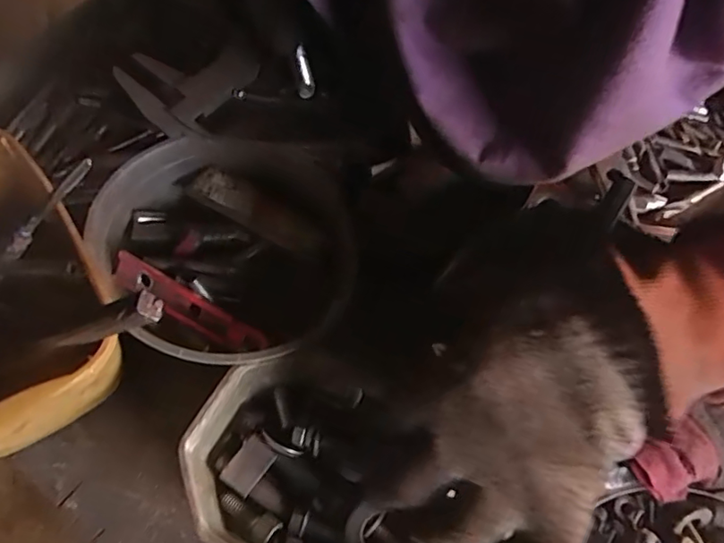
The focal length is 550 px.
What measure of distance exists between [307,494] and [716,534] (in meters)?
0.245

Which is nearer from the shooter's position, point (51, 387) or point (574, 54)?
point (574, 54)

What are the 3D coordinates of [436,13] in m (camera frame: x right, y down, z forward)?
(0.033, -0.116, 0.269)

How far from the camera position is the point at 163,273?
34.4 centimetres

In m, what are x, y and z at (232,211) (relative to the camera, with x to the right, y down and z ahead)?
(-0.090, -0.039, 0.380)

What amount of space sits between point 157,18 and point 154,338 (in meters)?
0.329

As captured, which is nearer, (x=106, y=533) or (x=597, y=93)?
(x=597, y=93)

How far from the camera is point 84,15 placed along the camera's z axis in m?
0.513

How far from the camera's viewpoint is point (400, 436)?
0.825 feet

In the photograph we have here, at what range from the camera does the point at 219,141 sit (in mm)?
378

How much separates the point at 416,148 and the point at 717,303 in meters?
0.261

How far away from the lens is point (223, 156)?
395 millimetres

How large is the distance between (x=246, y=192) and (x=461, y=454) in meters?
0.235

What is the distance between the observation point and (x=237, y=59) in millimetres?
385

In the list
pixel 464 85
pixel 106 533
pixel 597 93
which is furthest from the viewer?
pixel 106 533

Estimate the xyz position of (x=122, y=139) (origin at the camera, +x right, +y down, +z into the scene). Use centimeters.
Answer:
(-19.7, -10.5, 45.5)

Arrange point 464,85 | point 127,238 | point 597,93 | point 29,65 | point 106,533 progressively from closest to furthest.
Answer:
1. point 597,93
2. point 464,85
3. point 106,533
4. point 127,238
5. point 29,65

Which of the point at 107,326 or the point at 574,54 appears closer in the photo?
the point at 574,54

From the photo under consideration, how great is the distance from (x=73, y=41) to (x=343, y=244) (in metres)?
0.330

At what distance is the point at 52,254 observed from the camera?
33.8 cm

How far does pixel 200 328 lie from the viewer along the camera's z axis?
34.4 cm

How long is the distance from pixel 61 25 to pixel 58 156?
0.149 m

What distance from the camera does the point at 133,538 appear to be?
31.1 centimetres
